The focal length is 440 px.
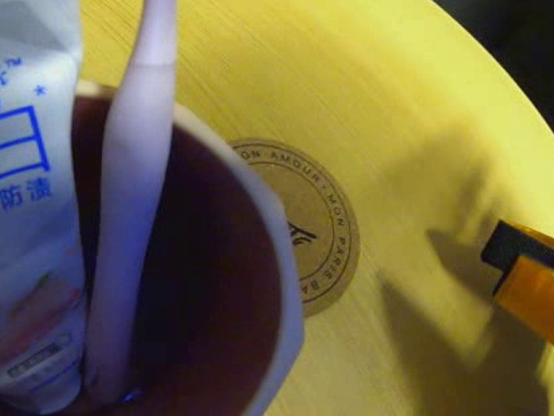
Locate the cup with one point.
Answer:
(255,372)

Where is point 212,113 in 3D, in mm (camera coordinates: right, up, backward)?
(-29, 51, -203)

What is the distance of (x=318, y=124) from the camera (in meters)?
0.237

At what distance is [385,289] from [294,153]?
3.46 inches

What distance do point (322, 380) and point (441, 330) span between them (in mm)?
91

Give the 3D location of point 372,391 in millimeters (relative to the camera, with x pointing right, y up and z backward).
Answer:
(53, -92, -186)

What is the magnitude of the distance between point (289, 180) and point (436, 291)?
4.50 inches

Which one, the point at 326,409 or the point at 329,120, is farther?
the point at 329,120

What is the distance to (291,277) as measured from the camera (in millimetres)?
81

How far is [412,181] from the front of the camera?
0.261 m

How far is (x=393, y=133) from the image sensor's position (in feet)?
0.896

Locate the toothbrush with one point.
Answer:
(148, 118)

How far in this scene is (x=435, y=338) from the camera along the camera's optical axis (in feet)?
0.722

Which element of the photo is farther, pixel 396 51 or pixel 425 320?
pixel 396 51

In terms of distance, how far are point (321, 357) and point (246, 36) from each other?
7.90 inches

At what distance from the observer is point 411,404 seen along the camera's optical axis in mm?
196

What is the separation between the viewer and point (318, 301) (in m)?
0.187

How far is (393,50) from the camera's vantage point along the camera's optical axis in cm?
33.7
